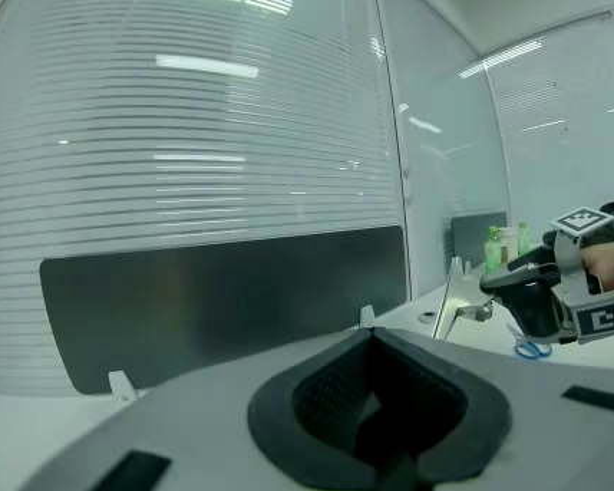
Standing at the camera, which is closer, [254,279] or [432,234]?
[254,279]

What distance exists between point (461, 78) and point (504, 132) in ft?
2.156

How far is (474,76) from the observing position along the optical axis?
91.8cm

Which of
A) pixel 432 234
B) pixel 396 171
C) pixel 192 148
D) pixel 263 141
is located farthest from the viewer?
pixel 432 234

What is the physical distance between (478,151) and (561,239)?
1.127 meters

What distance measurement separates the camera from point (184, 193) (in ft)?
1.313

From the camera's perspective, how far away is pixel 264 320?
430 mm

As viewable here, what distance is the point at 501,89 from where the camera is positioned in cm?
97.3

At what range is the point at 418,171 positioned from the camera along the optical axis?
65.2 centimetres

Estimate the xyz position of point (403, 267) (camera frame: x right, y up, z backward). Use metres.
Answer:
(0.278, -0.070, -0.588)

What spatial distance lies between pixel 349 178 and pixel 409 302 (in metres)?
0.432

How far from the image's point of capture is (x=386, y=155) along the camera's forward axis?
0.597 metres

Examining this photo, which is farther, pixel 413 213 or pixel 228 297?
pixel 413 213

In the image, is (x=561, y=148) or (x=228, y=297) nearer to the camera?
(x=228, y=297)

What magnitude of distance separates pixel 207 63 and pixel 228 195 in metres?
0.305

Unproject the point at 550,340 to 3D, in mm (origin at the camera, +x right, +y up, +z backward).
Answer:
(260, -122, -137)

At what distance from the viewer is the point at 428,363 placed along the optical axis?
0.066m

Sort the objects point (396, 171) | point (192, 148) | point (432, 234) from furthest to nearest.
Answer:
point (432, 234) > point (396, 171) > point (192, 148)

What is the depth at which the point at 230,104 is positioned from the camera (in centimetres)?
41.9

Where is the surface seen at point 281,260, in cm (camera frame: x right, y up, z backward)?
(-5.0, -3.0, -44.0)

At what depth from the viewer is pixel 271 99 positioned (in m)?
0.454

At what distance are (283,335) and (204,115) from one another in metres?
0.474

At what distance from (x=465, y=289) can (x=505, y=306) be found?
6.5 cm
